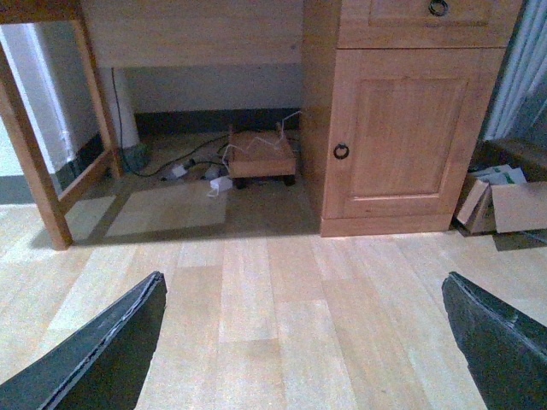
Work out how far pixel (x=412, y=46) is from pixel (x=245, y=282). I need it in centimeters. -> 70.2
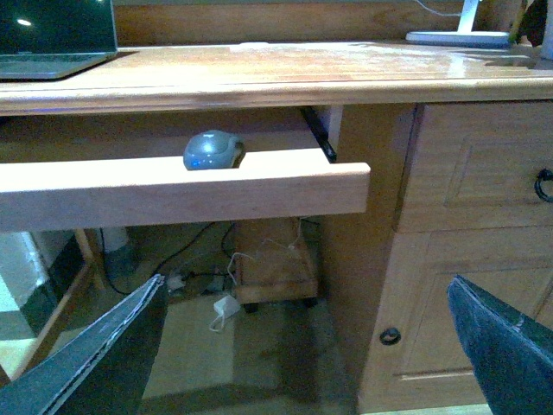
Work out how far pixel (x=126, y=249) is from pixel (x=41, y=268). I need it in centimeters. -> 28.5
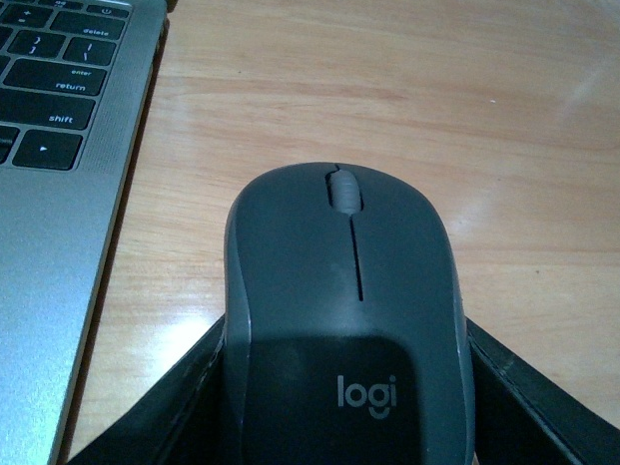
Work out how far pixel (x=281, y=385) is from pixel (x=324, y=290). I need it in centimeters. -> 2.0
